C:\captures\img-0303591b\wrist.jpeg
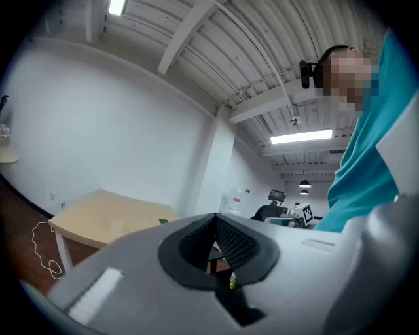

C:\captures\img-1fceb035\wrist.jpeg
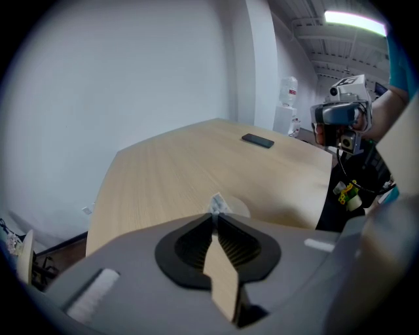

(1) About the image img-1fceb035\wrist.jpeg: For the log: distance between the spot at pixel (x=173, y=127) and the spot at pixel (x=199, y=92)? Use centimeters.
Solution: Roughly 39 centimeters in a straight line.
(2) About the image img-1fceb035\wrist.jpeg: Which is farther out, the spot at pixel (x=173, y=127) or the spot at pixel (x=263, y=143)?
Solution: Looks like the spot at pixel (x=173, y=127).
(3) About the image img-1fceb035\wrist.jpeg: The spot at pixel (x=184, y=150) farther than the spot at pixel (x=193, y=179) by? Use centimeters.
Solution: The spot at pixel (x=184, y=150) is 16 centimeters farther back.
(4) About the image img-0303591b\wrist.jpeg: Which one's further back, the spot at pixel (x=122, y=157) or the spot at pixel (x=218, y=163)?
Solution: I'd go with the spot at pixel (x=218, y=163).
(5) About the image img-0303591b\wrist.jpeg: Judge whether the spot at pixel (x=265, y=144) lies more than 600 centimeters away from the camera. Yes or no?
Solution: no
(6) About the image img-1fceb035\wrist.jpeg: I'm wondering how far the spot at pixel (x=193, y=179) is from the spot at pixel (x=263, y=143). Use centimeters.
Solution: About 35 centimeters apart.
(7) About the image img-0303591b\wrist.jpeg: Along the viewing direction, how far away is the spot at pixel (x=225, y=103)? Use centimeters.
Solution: Depth: 183 centimeters.
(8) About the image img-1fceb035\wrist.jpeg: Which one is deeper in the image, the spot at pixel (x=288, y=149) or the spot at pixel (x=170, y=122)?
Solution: The spot at pixel (x=170, y=122), it's more distant.
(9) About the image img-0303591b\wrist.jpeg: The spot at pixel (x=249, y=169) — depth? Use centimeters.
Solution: I'd estimate 283 centimeters.
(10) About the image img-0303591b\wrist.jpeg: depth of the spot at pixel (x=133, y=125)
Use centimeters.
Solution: Roughly 108 centimeters from the viewpoint.
